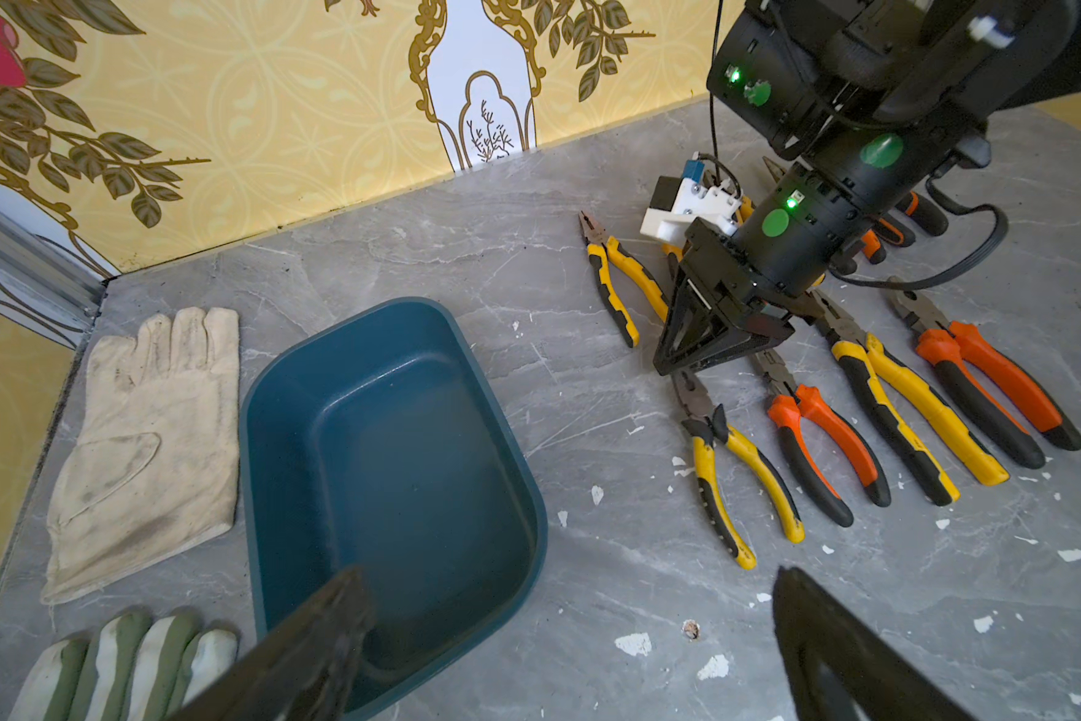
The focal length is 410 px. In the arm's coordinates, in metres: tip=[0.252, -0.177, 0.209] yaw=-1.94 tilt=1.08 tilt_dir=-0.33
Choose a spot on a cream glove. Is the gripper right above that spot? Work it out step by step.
Cream glove: pixel (145, 489)
Going straight down, the gripper lands at: (588, 634)
Offset right in the picture ≈ -0.363 m
Offset up in the picture ≈ 0.095 m
Picture right, in the arm's axes = (cos(yaw), sin(yaw)) = (cos(-1.94), sin(-1.94)) = (-0.361, -0.933)
Picture up, in the arm's axes = (-sin(yaw), cos(yaw)) = (0.933, -0.361)
Move = offset right × picture right + offset up × picture up = -0.363 × (-0.361, -0.933) + 0.095 × (0.933, -0.361) = (0.220, 0.304) m
Target = tip + move = (0.252, -0.177) + (0.220, 0.304) = (0.472, 0.127) m
Length of the move = √(0.220² + 0.304²) = 0.375 m
Lined up (within 0.02 m)? 0.375 ≥ 0.02, so no
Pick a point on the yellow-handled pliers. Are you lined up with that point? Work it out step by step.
Yellow-handled pliers: pixel (603, 246)
Going straight down, the gripper lands at: (588, 634)
Offset right in the picture ≈ 0.027 m
Offset up in the picture ≈ 0.315 m
Picture right, in the arm's axes = (cos(yaw), sin(yaw)) = (cos(-1.94), sin(-1.94)) = (-0.361, -0.933)
Picture up, in the arm's axes = (-sin(yaw), cos(yaw)) = (0.933, -0.361)
Move = offset right × picture right + offset up × picture up = 0.027 × (-0.361, -0.933) + 0.315 × (0.933, -0.361) = (0.284, -0.139) m
Target = tip + move = (0.252, -0.177) + (0.284, -0.139) = (0.536, -0.316) m
Length of the move = √(0.284² + (-0.139)²) = 0.316 m
Lined up (within 0.02 m)? 0.316 ≥ 0.02, so no
